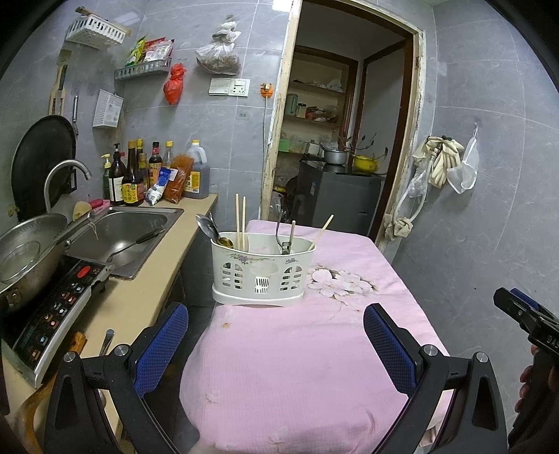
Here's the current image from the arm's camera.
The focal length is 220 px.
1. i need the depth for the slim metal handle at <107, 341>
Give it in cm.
24.7 cm
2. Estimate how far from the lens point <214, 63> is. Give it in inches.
23.6 in
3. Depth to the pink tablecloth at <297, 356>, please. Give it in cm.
31.3 cm
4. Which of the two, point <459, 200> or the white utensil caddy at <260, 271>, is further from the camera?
point <459, 200>
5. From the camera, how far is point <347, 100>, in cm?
176.5 cm
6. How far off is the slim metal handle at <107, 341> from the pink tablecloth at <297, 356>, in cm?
32.3 cm
